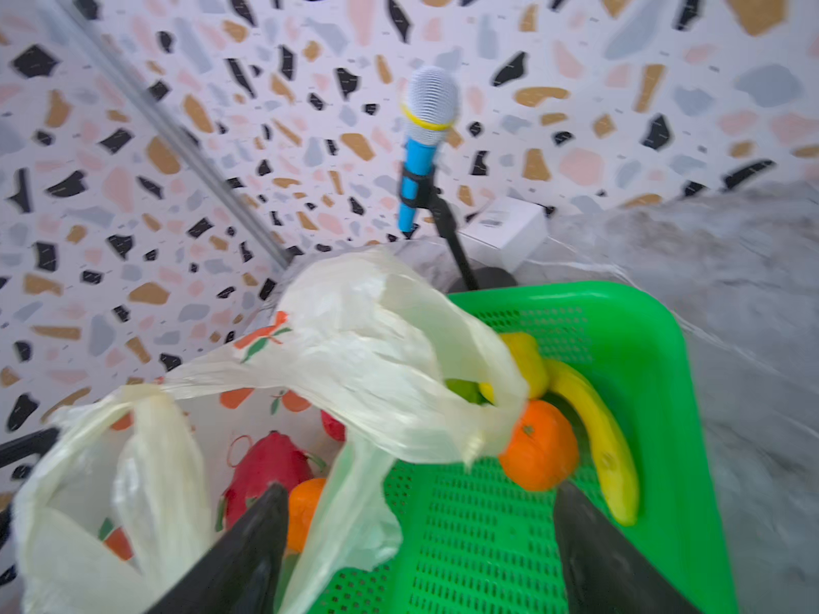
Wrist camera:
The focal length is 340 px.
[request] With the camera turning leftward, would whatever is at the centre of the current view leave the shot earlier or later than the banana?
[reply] later
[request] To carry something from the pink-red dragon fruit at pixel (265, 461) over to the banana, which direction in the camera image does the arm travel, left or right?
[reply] right
